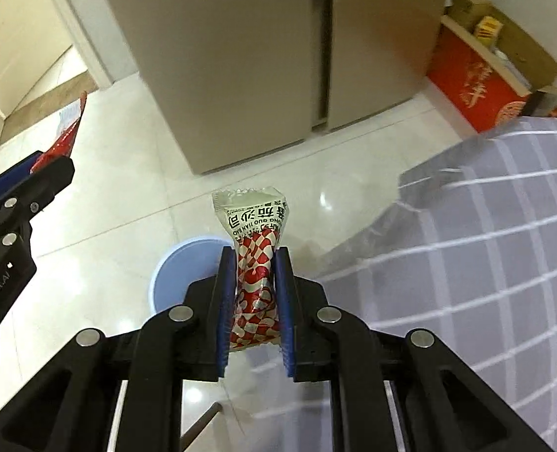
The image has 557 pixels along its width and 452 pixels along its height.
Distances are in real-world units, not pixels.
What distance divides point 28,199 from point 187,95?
0.645m

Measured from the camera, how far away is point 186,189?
96.2 centimetres

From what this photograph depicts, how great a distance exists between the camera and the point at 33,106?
124.4cm

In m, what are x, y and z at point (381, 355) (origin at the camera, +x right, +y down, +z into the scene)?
(0.028, 0.036, 0.075)

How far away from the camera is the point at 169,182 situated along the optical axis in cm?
97.7

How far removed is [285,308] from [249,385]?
0.756 m

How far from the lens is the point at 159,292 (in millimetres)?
597

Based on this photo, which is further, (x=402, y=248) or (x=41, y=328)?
(x=41, y=328)

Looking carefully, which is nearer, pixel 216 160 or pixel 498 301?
pixel 498 301

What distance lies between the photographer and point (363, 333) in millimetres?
77

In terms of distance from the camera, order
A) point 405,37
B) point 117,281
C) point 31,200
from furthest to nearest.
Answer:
1. point 117,281
2. point 405,37
3. point 31,200

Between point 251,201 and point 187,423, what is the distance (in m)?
0.821

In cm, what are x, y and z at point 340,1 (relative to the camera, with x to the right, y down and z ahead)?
(15.6, -50.4, 55.0)

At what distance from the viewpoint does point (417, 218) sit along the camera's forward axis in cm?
14.1

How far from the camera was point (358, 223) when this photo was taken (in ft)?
2.900

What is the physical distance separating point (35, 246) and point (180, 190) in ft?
2.152

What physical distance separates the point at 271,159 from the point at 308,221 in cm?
24.8

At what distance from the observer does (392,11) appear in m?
0.624

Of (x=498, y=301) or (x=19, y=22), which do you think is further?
(x=19, y=22)

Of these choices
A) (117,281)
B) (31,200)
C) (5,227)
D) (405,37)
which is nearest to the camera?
(5,227)

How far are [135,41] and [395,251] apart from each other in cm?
60.4

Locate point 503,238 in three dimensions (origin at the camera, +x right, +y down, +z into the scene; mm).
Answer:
(121, 12, 132)

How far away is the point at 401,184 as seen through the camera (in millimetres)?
471
